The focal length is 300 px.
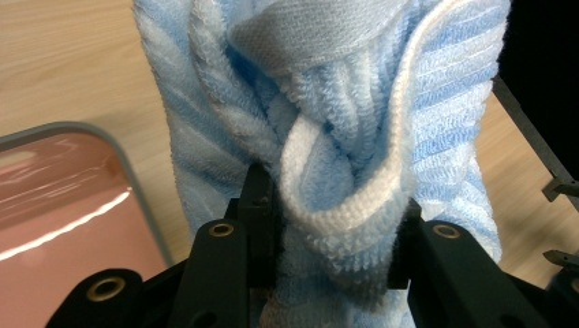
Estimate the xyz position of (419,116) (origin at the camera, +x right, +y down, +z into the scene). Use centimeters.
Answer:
(3.9, -1.4, 8.9)

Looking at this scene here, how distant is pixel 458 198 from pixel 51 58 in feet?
1.267

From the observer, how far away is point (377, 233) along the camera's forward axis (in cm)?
6.9

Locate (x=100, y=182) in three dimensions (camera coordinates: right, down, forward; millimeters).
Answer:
(-181, 17, 282)

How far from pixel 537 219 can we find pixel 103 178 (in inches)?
21.75

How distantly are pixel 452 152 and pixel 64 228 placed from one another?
1.022 ft

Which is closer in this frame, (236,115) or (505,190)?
(236,115)

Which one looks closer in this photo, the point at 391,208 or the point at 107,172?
the point at 391,208

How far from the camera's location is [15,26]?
0.303 metres

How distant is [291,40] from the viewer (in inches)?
2.92

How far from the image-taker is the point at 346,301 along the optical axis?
7.8cm

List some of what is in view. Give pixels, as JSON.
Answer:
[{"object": "towel", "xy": [335, 205]}]

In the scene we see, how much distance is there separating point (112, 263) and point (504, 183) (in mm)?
498

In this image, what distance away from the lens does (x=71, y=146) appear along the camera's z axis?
0.283m

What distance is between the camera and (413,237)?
0.074 metres

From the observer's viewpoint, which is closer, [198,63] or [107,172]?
[198,63]

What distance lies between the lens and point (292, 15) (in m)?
0.073

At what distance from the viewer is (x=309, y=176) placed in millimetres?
79
